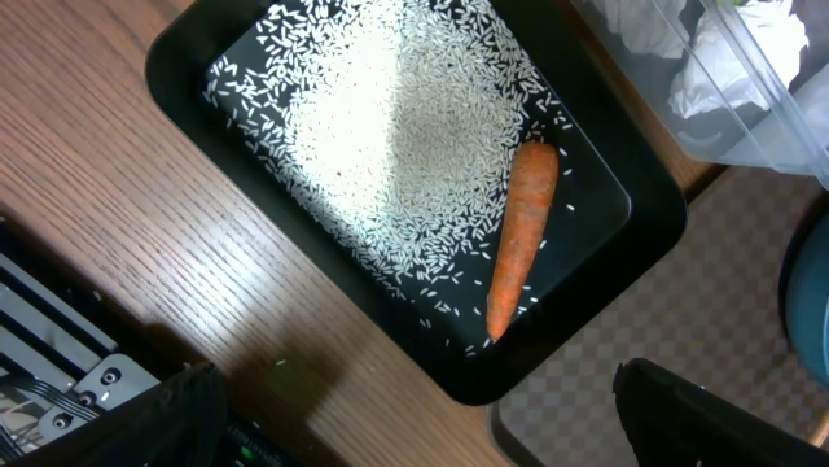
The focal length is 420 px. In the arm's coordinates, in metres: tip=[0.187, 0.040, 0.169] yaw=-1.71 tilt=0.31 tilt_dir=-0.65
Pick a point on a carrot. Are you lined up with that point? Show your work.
Carrot: at (534, 177)
Spot straight below the gripper: (372, 235)
Error right in the image ≈ 0.094 m
Error up in the image ≈ 0.039 m
Image right, in the arm's axes = (cos(yaw), sin(yaw)) = (cos(-1.71), sin(-1.71)) = (-0.139, -0.990)
Image up, in the arm's axes = (-sin(yaw), cos(yaw)) = (0.990, -0.139)
Move = error right × image right + error up × image up = 0.094 × (-0.139, -0.990) + 0.039 × (0.990, -0.139) = (0.026, -0.098) m
Target = tip + move = (0.187, 0.040) + (0.026, -0.098) = (0.213, -0.058) m
Distance to move = √(0.026² + (-0.098)²) = 0.101 m
Lined up (within 0.02 m)? 0.101 ≥ 0.02, so no
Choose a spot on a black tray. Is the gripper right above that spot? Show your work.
Black tray: at (612, 238)
Spot straight below the gripper: (372, 235)
Error right in the image ≈ 0.165 m
Error up in the image ≈ -0.004 m
Image right, in the arm's axes = (cos(yaw), sin(yaw)) = (cos(-1.71), sin(-1.71)) = (-0.139, -0.990)
Image up, in the arm's axes = (-sin(yaw), cos(yaw)) = (0.990, -0.139)
Move = error right × image right + error up × image up = 0.165 × (-0.139, -0.990) + (-0.004) × (0.990, -0.139) = (-0.027, -0.163) m
Target = tip + move = (0.187, 0.040) + (-0.027, -0.163) = (0.160, -0.123) m
Distance to move = √((-0.027)² + (-0.163)²) = 0.165 m
Lined up (within 0.02 m)? 0.165 ≥ 0.02, so no
